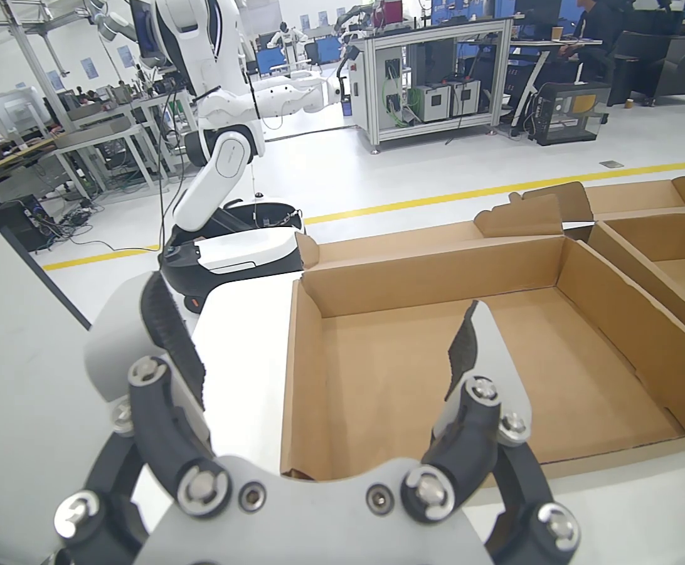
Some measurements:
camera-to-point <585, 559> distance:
0.19m.
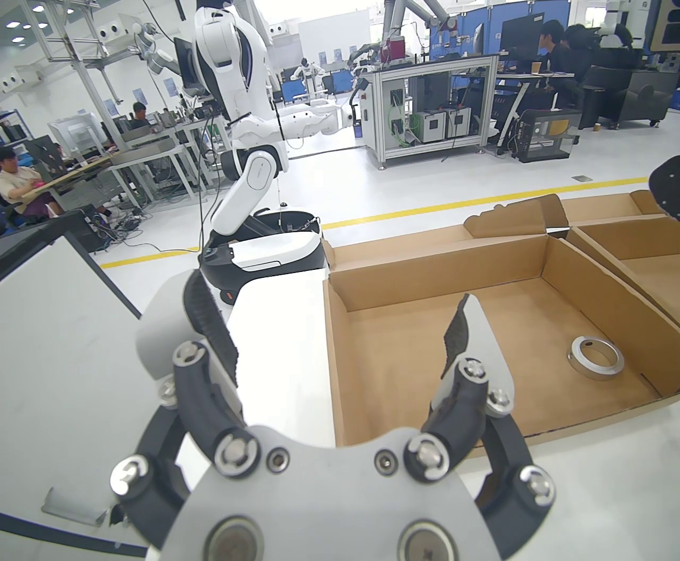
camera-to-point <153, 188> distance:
3.43m.
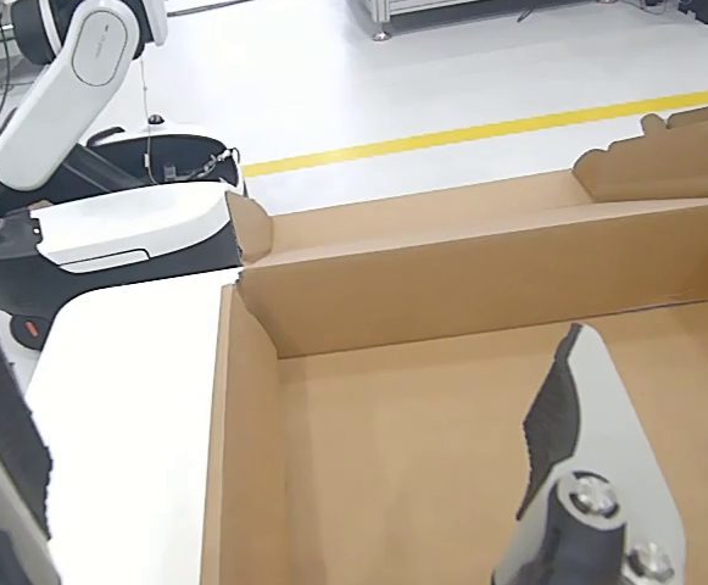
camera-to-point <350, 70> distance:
2.56m.
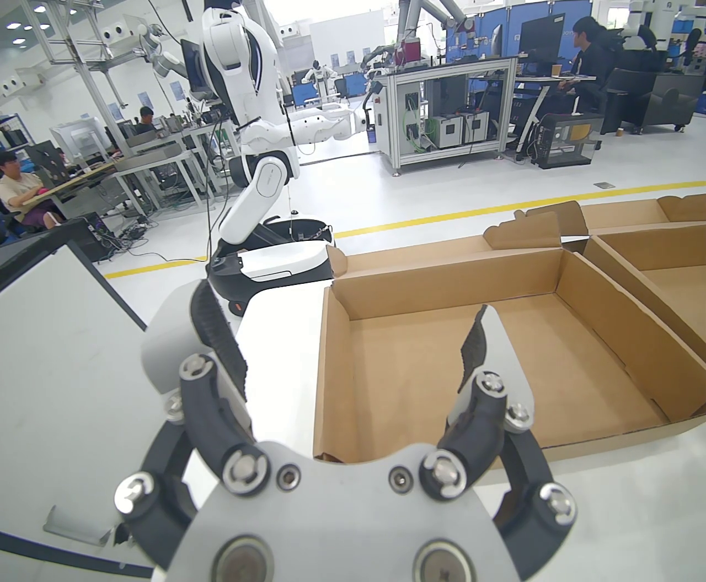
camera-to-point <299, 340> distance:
0.39m.
